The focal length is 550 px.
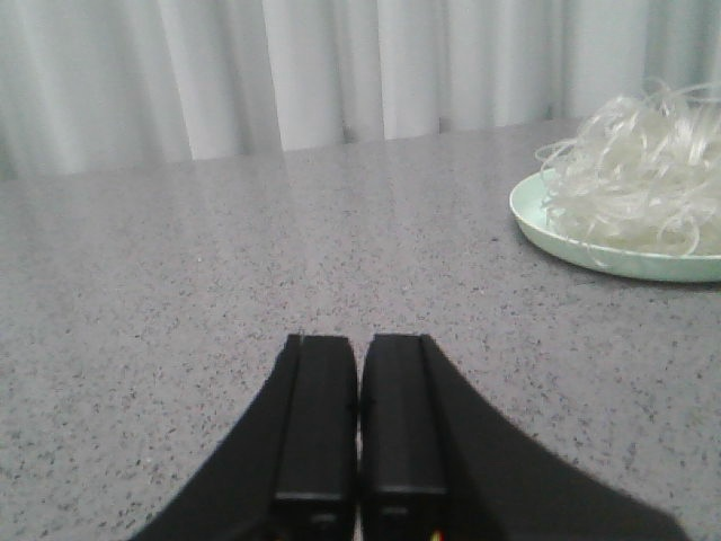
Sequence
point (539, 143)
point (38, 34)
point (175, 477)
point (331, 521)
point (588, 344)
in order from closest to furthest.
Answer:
1. point (331, 521)
2. point (175, 477)
3. point (588, 344)
4. point (539, 143)
5. point (38, 34)

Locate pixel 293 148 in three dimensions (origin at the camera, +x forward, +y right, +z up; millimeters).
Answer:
(695, -86, 122)

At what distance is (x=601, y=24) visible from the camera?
658 millimetres

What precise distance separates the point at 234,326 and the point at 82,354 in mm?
82

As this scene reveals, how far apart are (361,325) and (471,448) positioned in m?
0.227

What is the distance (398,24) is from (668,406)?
535 millimetres

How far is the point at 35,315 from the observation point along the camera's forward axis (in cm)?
35.6

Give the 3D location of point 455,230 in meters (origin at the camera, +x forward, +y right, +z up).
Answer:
(0.404, 0.069, 0.011)

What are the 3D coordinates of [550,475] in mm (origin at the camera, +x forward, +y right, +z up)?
(68, 23, -28)

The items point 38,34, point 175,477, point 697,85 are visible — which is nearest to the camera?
point 175,477

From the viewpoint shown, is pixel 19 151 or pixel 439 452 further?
pixel 19 151

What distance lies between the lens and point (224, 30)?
670 mm

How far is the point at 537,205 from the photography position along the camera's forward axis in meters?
0.398

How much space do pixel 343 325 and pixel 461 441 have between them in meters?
0.228

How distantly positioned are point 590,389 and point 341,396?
176 millimetres

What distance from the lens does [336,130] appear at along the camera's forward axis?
710mm

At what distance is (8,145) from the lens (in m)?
0.698

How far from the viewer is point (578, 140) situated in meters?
0.320

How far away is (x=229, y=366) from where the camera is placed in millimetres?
278

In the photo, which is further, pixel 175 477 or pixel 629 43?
pixel 629 43

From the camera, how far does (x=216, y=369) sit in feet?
0.909

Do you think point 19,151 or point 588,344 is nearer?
point 588,344

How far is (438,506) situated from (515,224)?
34.5 cm
